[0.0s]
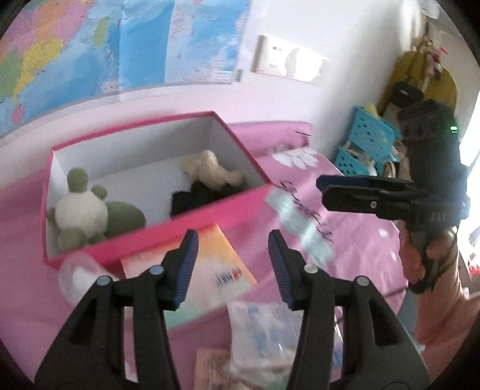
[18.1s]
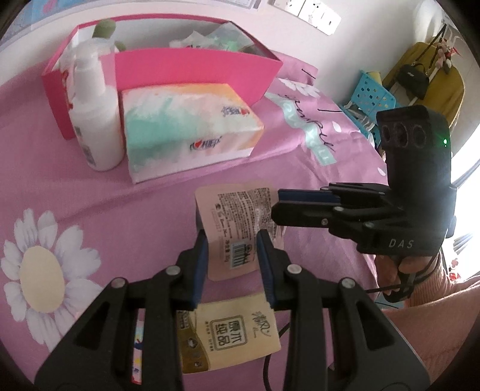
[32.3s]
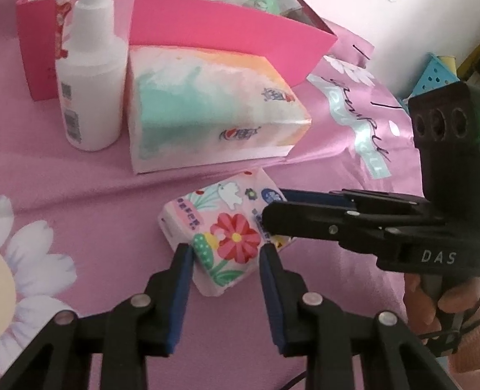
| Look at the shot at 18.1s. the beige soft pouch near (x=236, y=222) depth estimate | 12 centimetres |
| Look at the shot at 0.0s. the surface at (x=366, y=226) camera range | 33 centimetres |
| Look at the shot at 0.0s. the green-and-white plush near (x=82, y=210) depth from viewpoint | 15 centimetres |
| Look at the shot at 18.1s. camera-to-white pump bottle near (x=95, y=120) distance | 10 centimetres |
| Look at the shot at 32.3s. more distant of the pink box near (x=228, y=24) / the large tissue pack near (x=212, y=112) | the pink box |
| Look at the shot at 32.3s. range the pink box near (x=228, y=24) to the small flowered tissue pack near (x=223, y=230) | 15 centimetres |
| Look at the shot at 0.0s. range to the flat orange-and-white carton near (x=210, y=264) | 18 centimetres |
